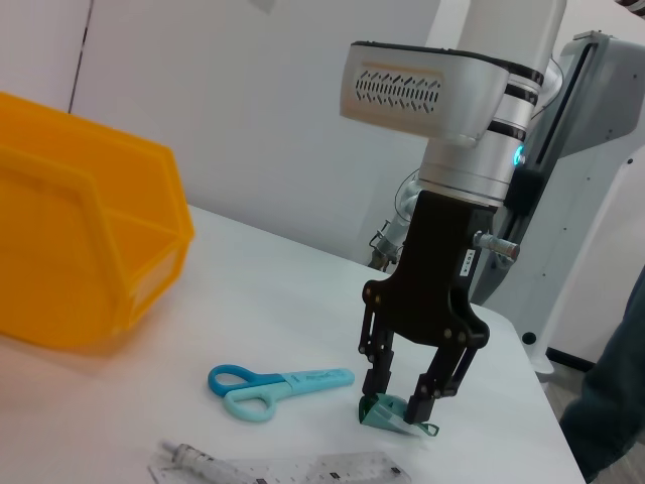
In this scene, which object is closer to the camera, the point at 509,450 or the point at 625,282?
the point at 509,450

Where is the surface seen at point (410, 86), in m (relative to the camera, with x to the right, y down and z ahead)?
(0.049, -0.082, 0.320)

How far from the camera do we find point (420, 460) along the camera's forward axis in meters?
0.399

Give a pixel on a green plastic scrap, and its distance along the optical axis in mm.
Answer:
(388,413), 416 mm

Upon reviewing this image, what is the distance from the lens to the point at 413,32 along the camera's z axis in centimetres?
72.6

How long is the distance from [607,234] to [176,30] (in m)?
2.285

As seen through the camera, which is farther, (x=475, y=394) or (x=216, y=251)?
(x=216, y=251)

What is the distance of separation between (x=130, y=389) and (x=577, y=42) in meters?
1.892

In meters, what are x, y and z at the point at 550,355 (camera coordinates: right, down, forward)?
(1.041, 0.492, 2.743)

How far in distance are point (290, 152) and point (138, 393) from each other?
463 mm

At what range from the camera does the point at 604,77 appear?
1.797 metres

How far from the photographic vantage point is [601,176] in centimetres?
183.7

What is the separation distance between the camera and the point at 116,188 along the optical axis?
469mm

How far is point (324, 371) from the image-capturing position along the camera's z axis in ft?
1.497

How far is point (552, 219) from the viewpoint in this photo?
1.898 meters

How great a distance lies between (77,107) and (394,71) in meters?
0.577

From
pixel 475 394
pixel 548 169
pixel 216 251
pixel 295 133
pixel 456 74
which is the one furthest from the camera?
pixel 548 169

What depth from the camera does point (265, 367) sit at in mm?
448
